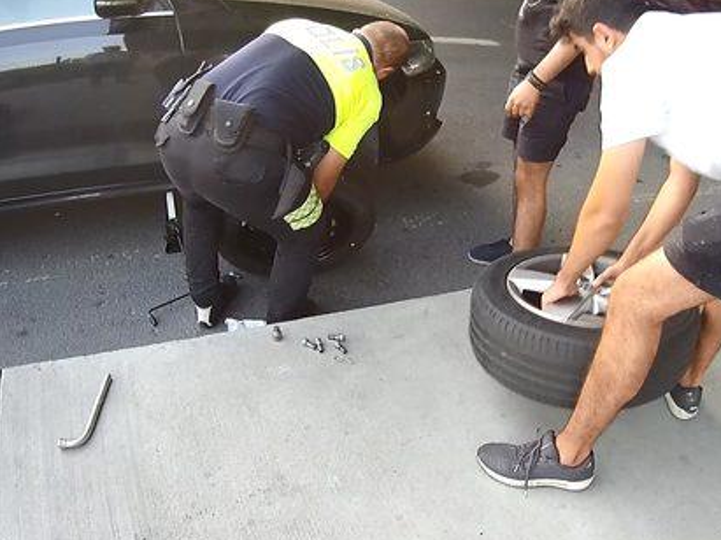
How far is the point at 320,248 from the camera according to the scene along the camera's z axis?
3.96 meters

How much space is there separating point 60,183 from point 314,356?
186cm

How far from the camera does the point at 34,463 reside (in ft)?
8.32

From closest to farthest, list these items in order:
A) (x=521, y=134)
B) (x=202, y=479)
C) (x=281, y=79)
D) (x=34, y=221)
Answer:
1. (x=202, y=479)
2. (x=281, y=79)
3. (x=521, y=134)
4. (x=34, y=221)

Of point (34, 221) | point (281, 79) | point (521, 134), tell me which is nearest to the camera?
point (281, 79)

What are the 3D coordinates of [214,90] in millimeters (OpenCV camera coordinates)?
(-489, -607, 2997)

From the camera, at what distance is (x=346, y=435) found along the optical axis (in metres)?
2.60

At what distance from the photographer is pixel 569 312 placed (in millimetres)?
2588

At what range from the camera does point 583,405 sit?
2289mm

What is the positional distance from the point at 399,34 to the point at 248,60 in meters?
0.66

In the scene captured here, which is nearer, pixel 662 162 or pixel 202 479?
pixel 202 479

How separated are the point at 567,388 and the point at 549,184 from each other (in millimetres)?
2435

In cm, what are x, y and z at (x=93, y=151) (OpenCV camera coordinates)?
(-121, -54, 406)

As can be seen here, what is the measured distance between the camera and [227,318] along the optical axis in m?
3.78

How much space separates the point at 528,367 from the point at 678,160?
0.70 meters

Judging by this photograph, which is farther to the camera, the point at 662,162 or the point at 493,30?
the point at 493,30

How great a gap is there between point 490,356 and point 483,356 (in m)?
0.05

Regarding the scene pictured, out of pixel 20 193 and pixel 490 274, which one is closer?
pixel 490 274

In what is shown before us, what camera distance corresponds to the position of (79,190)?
4.15 m

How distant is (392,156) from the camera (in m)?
4.30

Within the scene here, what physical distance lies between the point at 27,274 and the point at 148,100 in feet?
3.30

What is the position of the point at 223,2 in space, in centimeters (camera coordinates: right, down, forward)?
(-63, -123, 409)

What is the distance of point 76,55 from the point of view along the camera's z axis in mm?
3892
